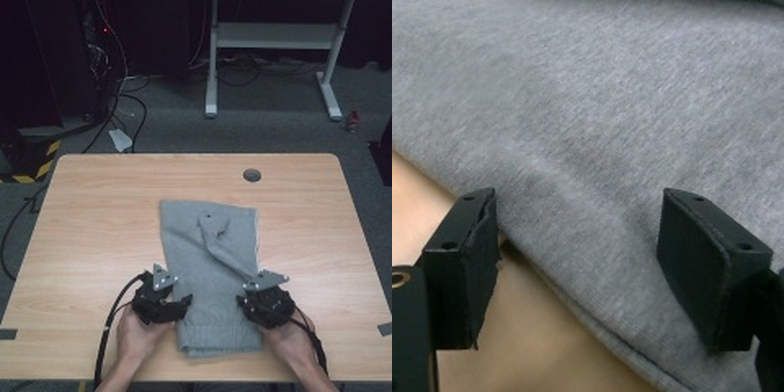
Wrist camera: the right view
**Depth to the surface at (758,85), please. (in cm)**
13.0 centimetres

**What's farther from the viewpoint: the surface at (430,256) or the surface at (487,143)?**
the surface at (487,143)

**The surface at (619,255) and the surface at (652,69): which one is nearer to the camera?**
the surface at (619,255)

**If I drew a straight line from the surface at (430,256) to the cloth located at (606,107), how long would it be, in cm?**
7.9 centimetres

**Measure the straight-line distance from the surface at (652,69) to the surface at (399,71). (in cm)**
9.5 centimetres

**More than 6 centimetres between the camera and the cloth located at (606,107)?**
yep

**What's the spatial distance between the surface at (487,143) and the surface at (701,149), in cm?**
6.6 centimetres

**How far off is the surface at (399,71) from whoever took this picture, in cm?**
12.7 centimetres

